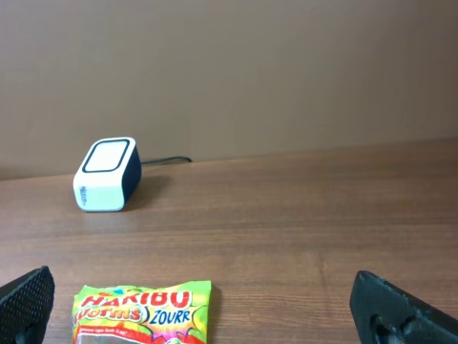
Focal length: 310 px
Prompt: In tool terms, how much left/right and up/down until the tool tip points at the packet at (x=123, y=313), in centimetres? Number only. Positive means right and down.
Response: (-7, +16)

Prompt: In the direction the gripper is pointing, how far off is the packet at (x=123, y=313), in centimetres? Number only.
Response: 13

